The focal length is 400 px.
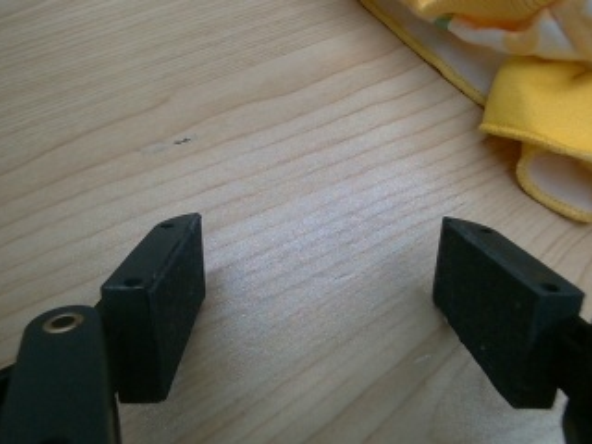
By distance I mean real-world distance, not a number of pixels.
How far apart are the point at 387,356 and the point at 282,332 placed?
0.03 meters

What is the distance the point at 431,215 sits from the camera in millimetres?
121

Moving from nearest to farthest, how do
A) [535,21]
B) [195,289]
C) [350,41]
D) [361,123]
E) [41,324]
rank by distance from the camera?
[41,324] → [195,289] → [535,21] → [361,123] → [350,41]

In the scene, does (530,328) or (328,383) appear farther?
(328,383)

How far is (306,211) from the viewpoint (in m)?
0.12

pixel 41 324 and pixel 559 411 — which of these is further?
pixel 559 411

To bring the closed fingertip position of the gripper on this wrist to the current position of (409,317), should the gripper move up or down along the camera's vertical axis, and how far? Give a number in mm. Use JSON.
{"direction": "down", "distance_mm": 17}

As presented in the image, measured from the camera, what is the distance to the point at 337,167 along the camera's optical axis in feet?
0.42

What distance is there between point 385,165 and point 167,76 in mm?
85

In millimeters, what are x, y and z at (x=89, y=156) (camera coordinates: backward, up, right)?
(-127, 21, -67)

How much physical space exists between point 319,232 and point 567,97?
3.15 inches

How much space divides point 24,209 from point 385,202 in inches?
4.25

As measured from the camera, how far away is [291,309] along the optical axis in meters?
0.10

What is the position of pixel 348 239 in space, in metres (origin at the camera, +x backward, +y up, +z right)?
(-0.116, -0.005, 0.015)

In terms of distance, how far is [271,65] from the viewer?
0.15m

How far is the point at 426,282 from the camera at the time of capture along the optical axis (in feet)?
0.36

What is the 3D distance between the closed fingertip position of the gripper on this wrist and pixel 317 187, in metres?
0.02

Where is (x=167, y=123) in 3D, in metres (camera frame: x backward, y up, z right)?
(-0.135, 0.034, -0.044)

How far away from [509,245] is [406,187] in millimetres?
50

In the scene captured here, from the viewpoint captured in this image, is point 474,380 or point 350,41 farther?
point 350,41

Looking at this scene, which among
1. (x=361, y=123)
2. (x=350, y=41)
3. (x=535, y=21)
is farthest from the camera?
(x=350, y=41)

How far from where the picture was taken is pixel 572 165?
0.383 feet

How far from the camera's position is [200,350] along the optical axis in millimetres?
99

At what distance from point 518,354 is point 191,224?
0.07 m

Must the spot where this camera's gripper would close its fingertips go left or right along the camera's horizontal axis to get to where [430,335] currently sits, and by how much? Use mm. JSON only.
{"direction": "right", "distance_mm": 29}

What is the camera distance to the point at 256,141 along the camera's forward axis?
0.13m

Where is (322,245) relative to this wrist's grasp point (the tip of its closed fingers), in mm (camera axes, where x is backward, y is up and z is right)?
(-1, 1, 2)
